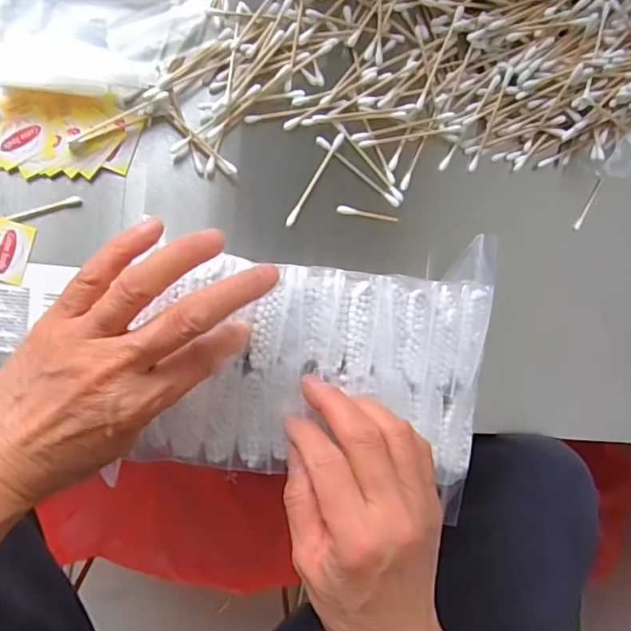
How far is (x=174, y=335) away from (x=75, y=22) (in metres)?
0.252

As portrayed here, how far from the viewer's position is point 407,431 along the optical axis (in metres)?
0.288

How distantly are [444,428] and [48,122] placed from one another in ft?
1.047

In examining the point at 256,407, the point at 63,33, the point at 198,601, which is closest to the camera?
the point at 256,407

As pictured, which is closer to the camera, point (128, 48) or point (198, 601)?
point (128, 48)

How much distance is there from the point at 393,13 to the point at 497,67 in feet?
0.264

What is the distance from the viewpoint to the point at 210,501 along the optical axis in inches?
28.50

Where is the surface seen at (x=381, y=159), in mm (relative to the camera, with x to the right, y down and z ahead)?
(46, -109, 396)

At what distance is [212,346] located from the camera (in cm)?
28.2

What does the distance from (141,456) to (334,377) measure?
0.117 meters

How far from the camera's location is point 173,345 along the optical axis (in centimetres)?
24.8

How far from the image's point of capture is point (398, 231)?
66.3cm

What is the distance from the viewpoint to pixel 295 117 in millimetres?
386

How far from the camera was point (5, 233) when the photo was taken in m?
0.369

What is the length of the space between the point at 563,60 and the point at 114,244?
32.1 centimetres

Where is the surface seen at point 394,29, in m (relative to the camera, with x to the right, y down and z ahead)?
(0.055, -0.199, 0.393)

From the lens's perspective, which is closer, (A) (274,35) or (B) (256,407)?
(B) (256,407)

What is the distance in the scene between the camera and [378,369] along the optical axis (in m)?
0.329

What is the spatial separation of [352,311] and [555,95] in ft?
0.704

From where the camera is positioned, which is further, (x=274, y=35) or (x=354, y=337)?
(x=274, y=35)

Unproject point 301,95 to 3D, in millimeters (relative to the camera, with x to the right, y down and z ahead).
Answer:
(-10, -151, 386)

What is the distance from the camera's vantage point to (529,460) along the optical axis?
385 mm

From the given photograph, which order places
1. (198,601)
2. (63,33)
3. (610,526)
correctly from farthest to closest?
(198,601)
(610,526)
(63,33)
